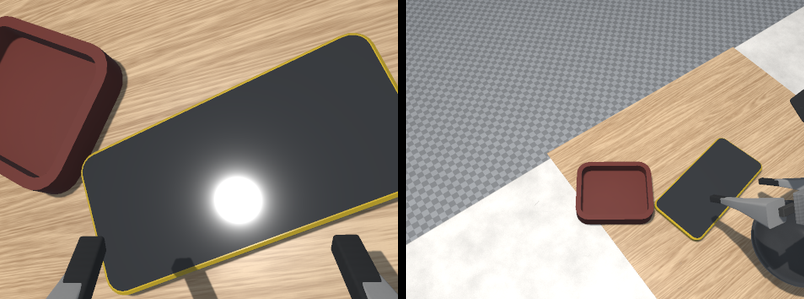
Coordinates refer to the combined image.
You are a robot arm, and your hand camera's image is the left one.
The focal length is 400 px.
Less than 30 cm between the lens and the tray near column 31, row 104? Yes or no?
yes
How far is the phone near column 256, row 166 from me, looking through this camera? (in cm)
Approximately 18.4 cm.
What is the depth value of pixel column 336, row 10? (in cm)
The depth is 19.8 cm.
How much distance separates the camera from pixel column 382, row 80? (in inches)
Estimated at 6.9 in.
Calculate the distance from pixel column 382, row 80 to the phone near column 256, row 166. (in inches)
About 2.6 in.
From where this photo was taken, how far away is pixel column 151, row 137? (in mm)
The depth is 205 mm.
